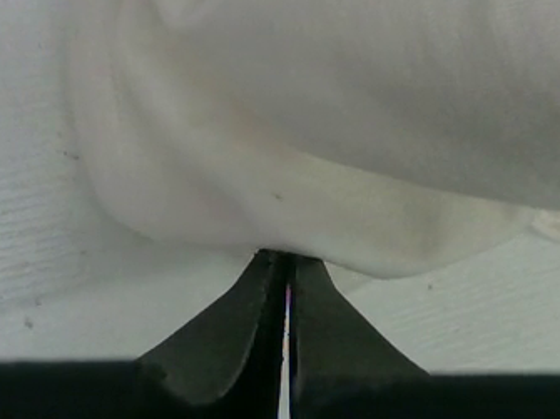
Question: Estimate how far from the lens the spot at <9, 25> is. A rough figure will do.
Answer: The spot at <9, 25> sits about 16 cm away.

Question: Give the depth of the spot at <141, 7> relative to the camera. A rough figure will do.
Answer: I'd estimate 14 cm.

Question: Quick one: the spot at <241, 231> nearer the lens than the spot at <239, 45>? (Y/N)
Answer: N

Question: Would the spot at <420, 216> be more than 10 cm from the camera in this shot? (Y/N)
Answer: Y

Question: Range to the spot at <234, 62>? A rough figure will do.
Answer: The depth is 11 cm.

